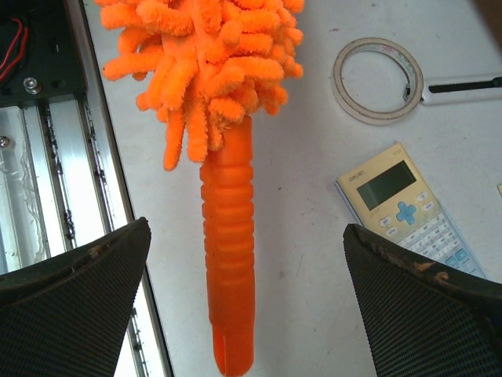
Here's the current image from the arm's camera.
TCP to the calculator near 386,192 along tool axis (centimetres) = 9.6
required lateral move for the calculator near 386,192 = right
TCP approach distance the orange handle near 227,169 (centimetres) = 0.7
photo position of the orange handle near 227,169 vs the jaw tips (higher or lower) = higher
